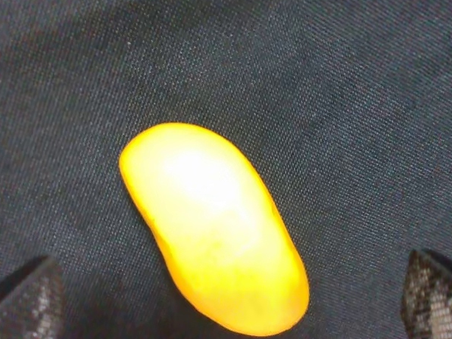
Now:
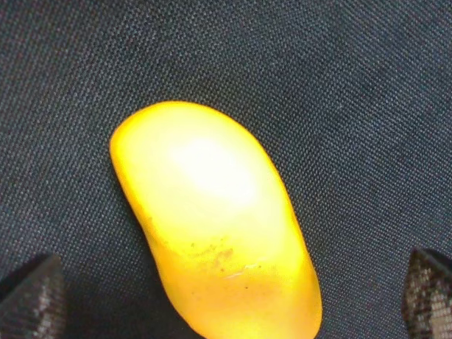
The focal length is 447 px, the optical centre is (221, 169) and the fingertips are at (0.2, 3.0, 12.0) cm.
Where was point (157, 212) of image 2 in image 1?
[158, 214]
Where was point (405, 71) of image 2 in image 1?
[371, 79]
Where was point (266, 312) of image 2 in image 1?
[255, 292]
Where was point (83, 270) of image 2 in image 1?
[108, 268]
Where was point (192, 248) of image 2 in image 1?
[188, 242]
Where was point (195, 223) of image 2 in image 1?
[189, 221]
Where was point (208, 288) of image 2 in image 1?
[205, 274]
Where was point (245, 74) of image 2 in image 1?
[229, 94]
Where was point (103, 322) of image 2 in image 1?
[128, 312]
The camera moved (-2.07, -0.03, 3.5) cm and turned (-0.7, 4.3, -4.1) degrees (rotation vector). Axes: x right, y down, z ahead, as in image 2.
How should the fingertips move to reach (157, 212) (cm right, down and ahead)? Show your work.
Match in image 1: (158, 214)
Lens distortion: small
Corrected for the turn = (158, 214) rotated by (0.7, -4.3, 4.1) degrees = (121, 203)
Disparity in x = 121 − 157 = -36 px
Pixels from centre = 121 − 221 = -100 px
Depth = (focal length × move right − pixels from centre × move ahead) ÷ disparity = (447 × (-2.07) − (-100) × 3.5) ÷ (-36) = (-925.29 − (-350)) ÷ (-36) = -575.29 ÷ (-36) = 16.0 cm
Right of the camera = (x − centre x) × depth ÷ focal length = (157 − 221) × 16.0 ÷ 447 = -2.3 cm
Down from the camera = (y − centre y) × depth ÷ focal length = (212 − 169) × 16.0 ÷ 447 = 1.5 cm
From the fingertips = (right, down, depth) − fingertips = (-2.3, 1.5, 16.0) − (0.2, 3.0, 12.0) = (-2.5, -1.5, 4.0) cm
Between the fingers? no
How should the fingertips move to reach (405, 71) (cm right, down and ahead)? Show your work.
Match in image 1: (371, 79)
Lens distortion: small
Corrected for the turn = (371, 79) rotated by (0.7, -4.3, 4.1) degrees = (341, 85)
Disparity in x = 341 − 405 = -64 px
Pixels from centre = 341 − 221 = 120 px
Depth = (focal length × move right − pixels from centre × move ahead) ÷ disparity = (447 × (-2.07) − 120 × 3.5) ÷ (-64) = (-925.29 − 420) ÷ (-64) = -1345.29 ÷ (-64) = 21.0 cm
Right of the camera = (x − centre x) × depth ÷ focal length = (405 − 221) × 21.0 ÷ 447 = 8.6 cm
Down from the camera = (y − centre y) × depth ÷ focal length = (71 − 169) × 21.0 ÷ 447 = -4.6 cm
From the fingertips = (right, down, depth) − fingertips = (8.6, -4.6, 21.0) − (0.2, 3.0, 12.0) = (8.4, -7.6, 9.0) cm
Between the fingers? no
